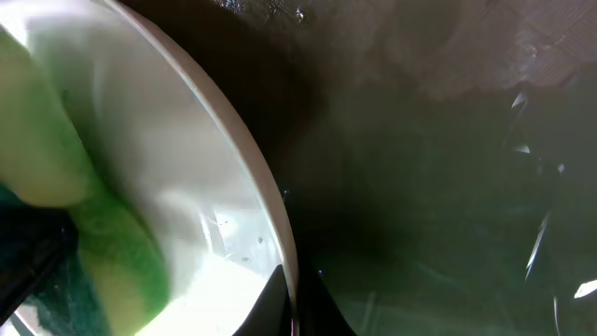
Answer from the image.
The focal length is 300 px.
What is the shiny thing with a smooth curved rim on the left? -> It looks like a white bowl or plate, seen close up.
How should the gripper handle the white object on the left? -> Hold it firmly by the rim, since it may be wet and slippery.
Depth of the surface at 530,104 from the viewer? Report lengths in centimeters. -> 6.0 cm
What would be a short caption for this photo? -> White dish over a dark, wet surface
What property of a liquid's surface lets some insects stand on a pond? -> Surface tension
